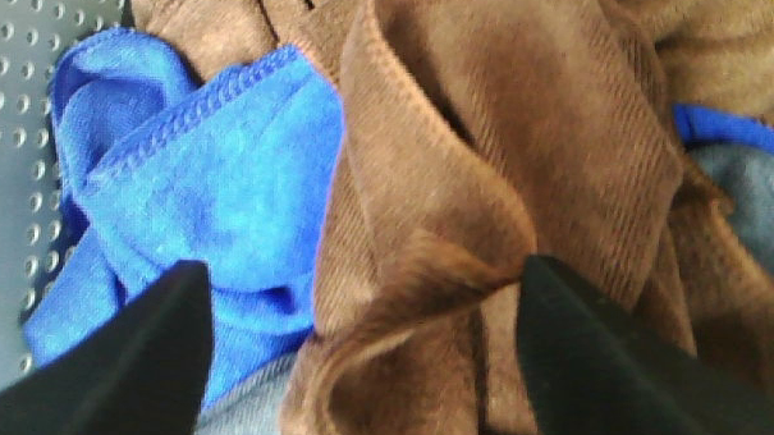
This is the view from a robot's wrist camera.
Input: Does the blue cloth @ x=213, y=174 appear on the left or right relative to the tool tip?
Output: left
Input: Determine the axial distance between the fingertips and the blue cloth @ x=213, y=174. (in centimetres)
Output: 7.6 cm
